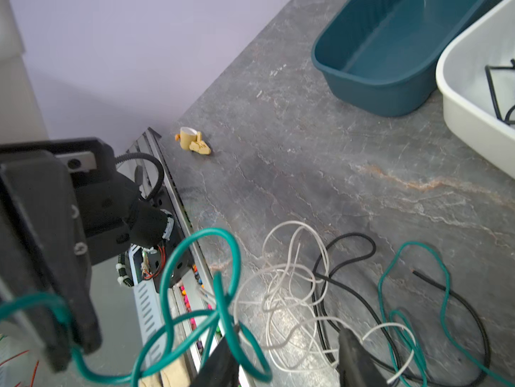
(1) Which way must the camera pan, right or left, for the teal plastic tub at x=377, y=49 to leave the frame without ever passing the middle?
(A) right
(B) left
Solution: (B)
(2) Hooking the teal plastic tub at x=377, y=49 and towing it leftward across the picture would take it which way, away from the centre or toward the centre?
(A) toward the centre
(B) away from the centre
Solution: (A)
